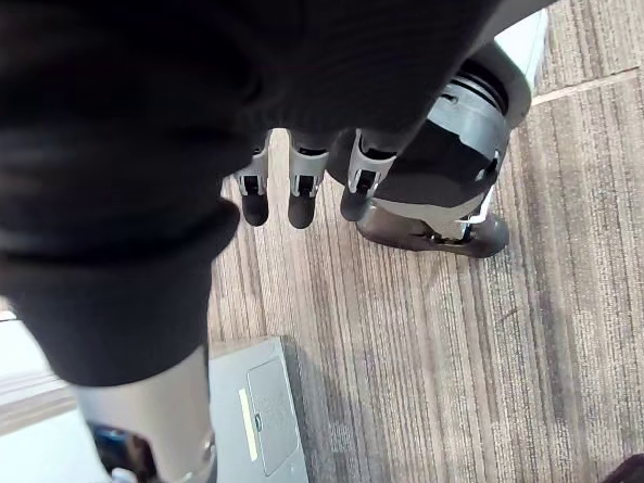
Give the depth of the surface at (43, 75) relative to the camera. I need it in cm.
4 cm
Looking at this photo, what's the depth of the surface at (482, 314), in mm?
442 mm
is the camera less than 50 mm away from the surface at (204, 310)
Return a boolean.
False
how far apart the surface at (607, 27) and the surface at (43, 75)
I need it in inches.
22 in
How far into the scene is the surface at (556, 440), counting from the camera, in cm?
41 cm
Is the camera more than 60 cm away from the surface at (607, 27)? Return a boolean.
False
